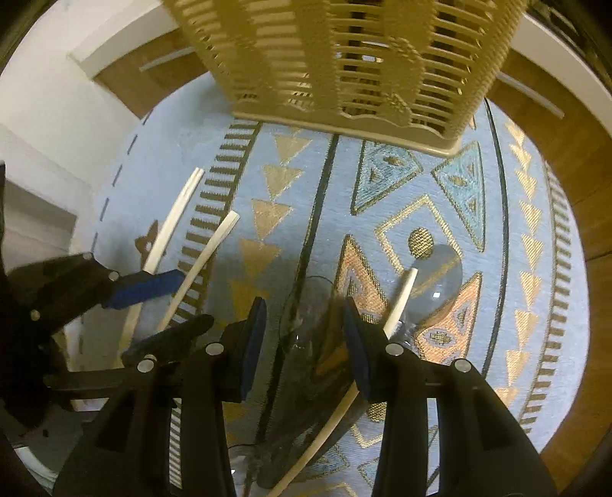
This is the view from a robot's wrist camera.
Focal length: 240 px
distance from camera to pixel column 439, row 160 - 0.129 m
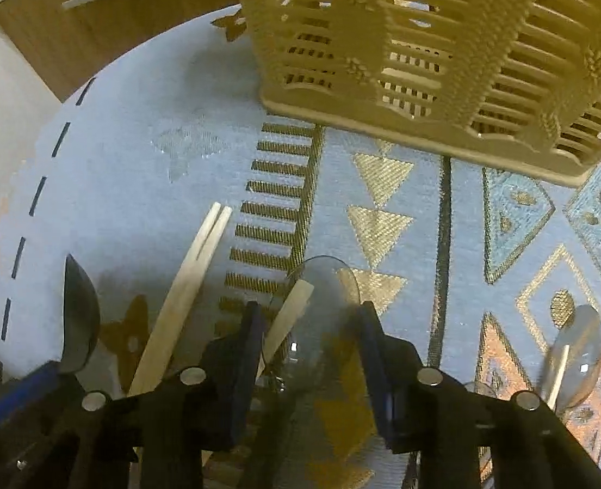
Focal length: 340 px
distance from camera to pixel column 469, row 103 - 0.110 m
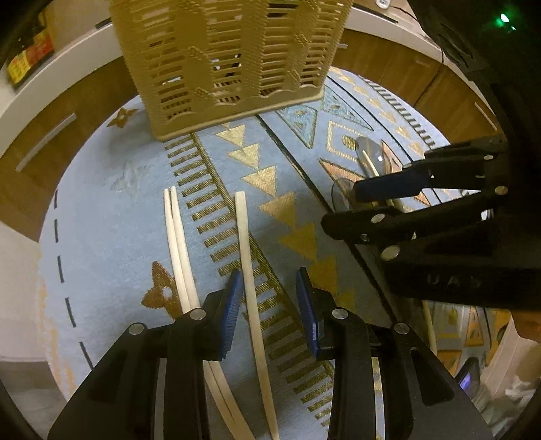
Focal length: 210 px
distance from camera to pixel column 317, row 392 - 0.105 m
